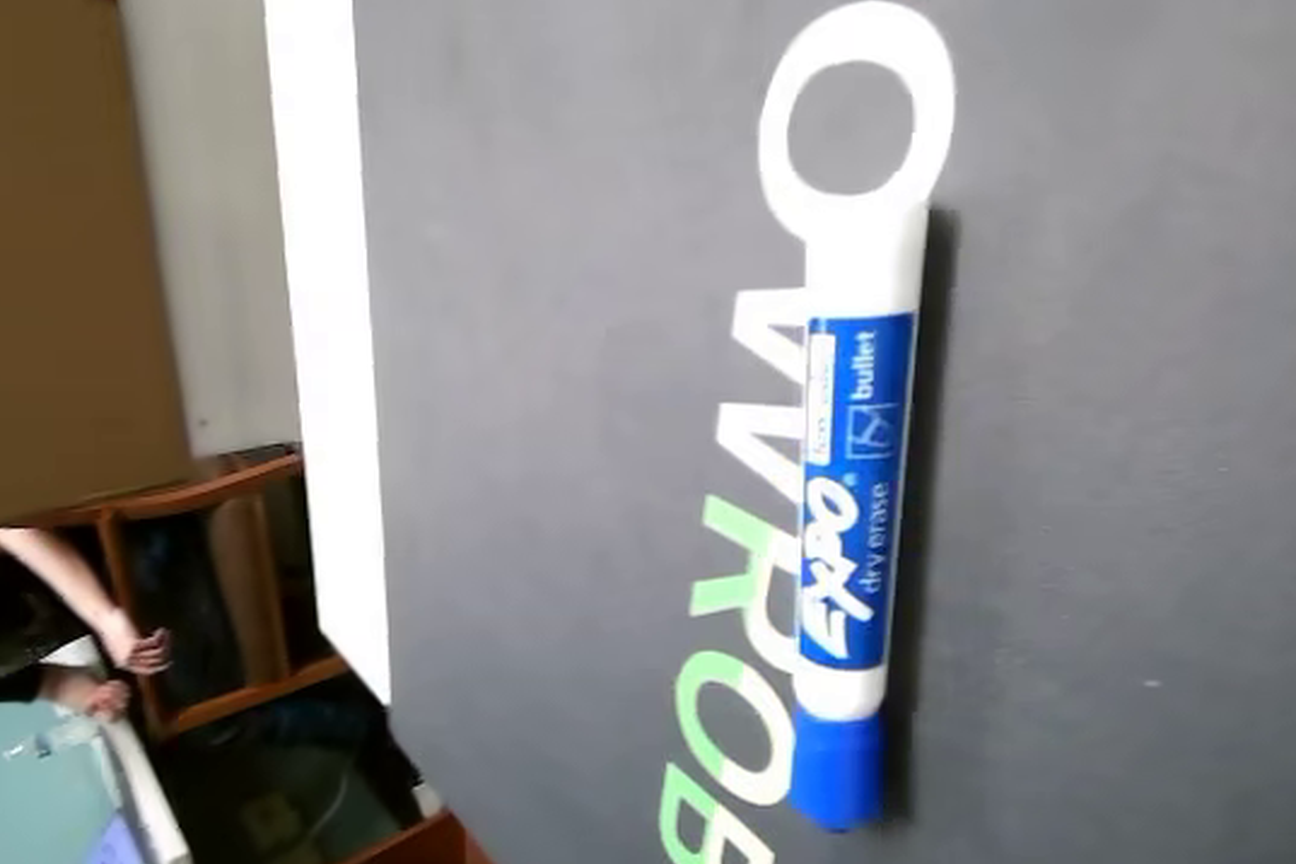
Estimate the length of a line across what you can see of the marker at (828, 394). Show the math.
Actual size ~ 13.0 cm
Endpoints: (794, 725), (870, 3)
Apparent size = sqrt((870 - 794)**2 + (725 - 3)**2) = 726 px
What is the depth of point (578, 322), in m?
0.22
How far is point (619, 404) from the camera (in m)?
0.21
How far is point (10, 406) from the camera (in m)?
0.60
